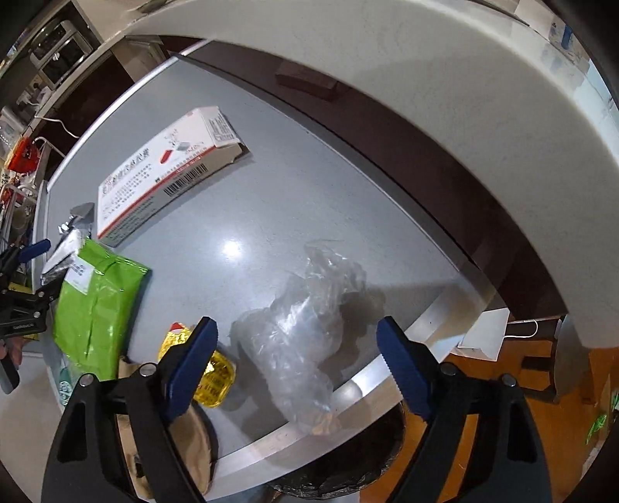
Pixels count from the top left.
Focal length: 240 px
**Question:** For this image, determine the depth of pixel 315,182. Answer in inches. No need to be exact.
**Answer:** 6 in

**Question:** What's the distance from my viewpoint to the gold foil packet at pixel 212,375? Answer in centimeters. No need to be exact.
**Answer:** 11 cm

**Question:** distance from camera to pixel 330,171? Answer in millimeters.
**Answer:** 147 mm

